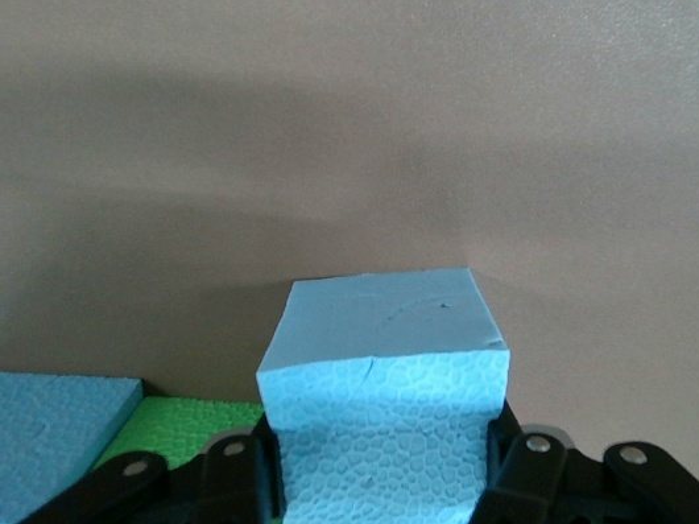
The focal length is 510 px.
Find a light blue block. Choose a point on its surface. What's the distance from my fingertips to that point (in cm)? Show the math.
Where the fingertips would meet: at (391, 396), depth ≈ 16.4 cm
Light blue block: at (383, 372), depth ≈ 11.8 cm
Forward = object depth - fingertip depth = 11.8 - 16.4 = -4.6 cm
Right of the fingertips ≈ 0.1 cm
Down from the fingertips ≈ -2.2 cm
Distance = sqrt(forward^2 + right^2 + down^2) = sqrt((-4.6)^2 + 0.1^2 + (-2.2)^2) = 5.1 cm
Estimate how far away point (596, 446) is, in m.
0.201
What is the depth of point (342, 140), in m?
0.162
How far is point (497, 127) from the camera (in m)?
0.163
